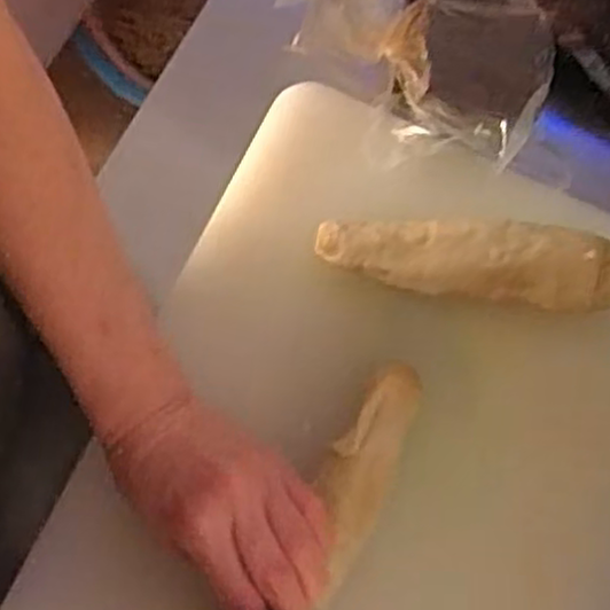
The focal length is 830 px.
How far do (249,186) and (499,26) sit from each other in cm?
16.5

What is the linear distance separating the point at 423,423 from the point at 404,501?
0.142ft

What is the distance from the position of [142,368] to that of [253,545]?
0.331 feet

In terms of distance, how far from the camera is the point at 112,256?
0.38 metres

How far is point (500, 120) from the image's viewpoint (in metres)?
0.45

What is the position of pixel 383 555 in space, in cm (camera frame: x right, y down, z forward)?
(4.2, 13.4, 44.1)

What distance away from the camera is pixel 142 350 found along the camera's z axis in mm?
402

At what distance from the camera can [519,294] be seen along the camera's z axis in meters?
0.46

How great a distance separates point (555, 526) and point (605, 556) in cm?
3.1

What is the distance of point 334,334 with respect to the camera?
1.542 feet

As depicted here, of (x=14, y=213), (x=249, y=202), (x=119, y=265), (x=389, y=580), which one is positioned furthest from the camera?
(x=249, y=202)

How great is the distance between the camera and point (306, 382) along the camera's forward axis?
46.3cm

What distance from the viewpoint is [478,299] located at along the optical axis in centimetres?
45.9

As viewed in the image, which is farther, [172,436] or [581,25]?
[581,25]

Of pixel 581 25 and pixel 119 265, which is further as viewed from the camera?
pixel 581 25

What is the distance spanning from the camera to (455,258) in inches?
17.44

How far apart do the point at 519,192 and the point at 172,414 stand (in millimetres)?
223

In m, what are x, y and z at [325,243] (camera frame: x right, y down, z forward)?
(0.011, -0.033, 0.452)

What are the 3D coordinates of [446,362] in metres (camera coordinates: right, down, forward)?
(0.078, 0.032, 0.461)

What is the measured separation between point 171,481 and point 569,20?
344 mm

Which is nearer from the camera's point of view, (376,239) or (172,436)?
(172,436)

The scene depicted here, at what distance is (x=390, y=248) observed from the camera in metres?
0.44

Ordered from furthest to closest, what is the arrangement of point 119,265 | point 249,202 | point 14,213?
point 249,202
point 119,265
point 14,213
